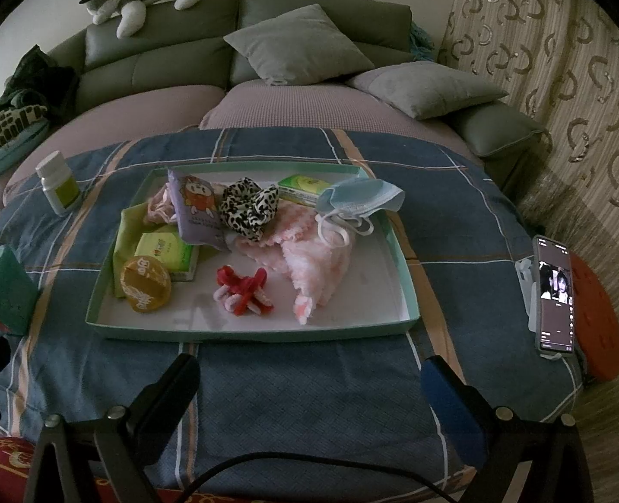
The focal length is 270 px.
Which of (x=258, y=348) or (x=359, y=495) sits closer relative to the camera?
(x=359, y=495)

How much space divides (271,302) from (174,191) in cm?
13.9

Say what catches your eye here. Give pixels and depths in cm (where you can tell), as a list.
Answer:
- purple pouch (195, 203): 23.7 cm
- orange stool (597, 315)
- leopard scrunchie (249, 207): 23.9 cm
- blue face mask (359, 198): 26.3 cm
- phone (556, 296)
- mint-green tray (402, 272): 23.7 cm

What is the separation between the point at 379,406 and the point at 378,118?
626 mm

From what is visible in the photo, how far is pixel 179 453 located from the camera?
128 mm

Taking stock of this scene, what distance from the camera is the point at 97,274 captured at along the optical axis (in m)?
0.220

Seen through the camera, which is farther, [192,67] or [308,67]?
[192,67]

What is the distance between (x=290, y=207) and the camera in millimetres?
267

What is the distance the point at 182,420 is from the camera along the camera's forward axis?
14.7 centimetres

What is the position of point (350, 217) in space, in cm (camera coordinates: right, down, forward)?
(4.0, -3.3, 25.6)

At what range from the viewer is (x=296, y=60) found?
2.255ft

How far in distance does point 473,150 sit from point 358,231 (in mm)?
620

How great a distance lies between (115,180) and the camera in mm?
331

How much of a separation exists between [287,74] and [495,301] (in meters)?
0.805

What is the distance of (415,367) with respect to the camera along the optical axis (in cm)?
19.5

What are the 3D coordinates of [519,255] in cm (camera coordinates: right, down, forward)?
(32.0, -0.4, 31.4)

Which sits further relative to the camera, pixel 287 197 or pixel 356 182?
pixel 287 197

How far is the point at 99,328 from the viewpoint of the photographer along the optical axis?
163 mm
